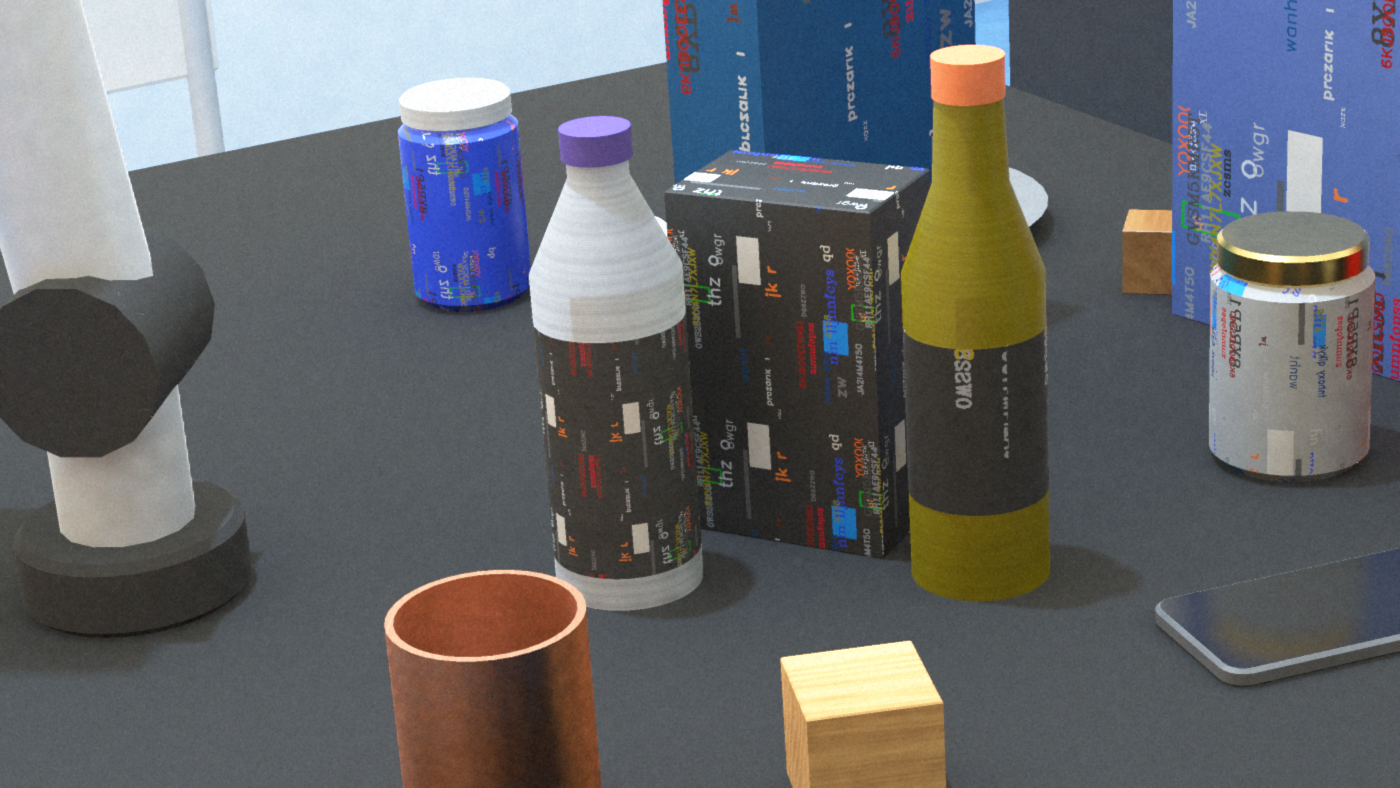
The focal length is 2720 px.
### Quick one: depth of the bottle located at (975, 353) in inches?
43.8 inches.

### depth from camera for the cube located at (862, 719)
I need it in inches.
38.2 inches.

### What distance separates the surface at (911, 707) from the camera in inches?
38.3 inches.

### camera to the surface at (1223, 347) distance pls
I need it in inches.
48.8 inches.

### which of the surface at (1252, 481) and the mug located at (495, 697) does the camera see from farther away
The surface at (1252, 481).

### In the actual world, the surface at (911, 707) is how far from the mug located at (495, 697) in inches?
6.1 inches.

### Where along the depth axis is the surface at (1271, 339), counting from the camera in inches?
48.0 inches.

